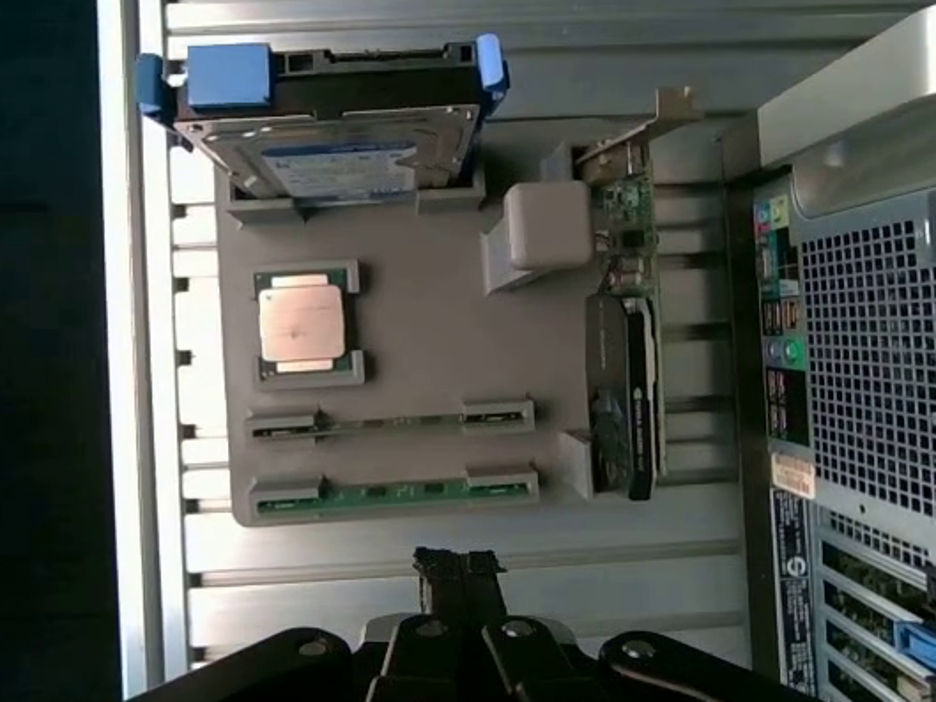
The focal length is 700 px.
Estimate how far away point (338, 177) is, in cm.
30.8
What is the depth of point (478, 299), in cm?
37.3
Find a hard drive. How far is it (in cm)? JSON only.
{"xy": [317, 128], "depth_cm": 23.6}
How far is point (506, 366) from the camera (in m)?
0.37
